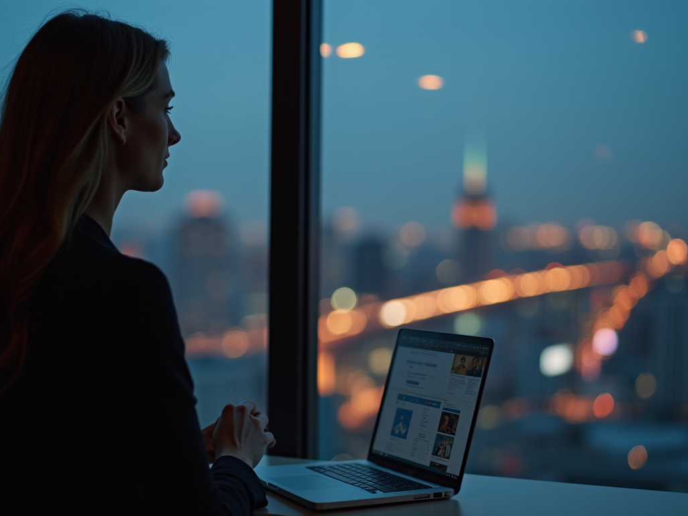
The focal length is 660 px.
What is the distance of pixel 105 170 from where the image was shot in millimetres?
935

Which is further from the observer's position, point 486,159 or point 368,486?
point 486,159

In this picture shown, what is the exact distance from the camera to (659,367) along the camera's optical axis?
1.67 m

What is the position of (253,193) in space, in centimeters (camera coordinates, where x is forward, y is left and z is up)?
(191, 26, 19)

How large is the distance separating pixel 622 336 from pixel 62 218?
1.39 meters

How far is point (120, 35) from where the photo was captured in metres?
0.95

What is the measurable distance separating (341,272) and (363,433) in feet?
1.48

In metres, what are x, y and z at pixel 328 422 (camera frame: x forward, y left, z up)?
(1.86, 0.04, -0.46)

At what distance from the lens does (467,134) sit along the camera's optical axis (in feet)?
5.91

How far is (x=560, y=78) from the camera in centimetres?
174

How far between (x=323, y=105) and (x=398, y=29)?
0.29 m

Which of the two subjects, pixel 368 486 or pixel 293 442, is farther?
pixel 293 442

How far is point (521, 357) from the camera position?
70.5 inches

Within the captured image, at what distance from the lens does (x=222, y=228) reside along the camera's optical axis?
2.00 metres

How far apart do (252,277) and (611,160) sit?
101 centimetres

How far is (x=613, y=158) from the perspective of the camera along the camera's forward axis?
1.68m

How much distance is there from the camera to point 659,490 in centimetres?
155

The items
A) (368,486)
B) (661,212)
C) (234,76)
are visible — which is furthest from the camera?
(234,76)

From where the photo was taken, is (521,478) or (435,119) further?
(435,119)

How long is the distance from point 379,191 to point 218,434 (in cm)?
95

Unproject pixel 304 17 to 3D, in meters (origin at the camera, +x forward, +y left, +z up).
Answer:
(1.82, 0.11, 0.67)

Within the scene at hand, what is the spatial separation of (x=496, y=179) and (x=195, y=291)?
3.17 ft

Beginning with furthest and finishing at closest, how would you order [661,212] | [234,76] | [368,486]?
[234,76]
[661,212]
[368,486]
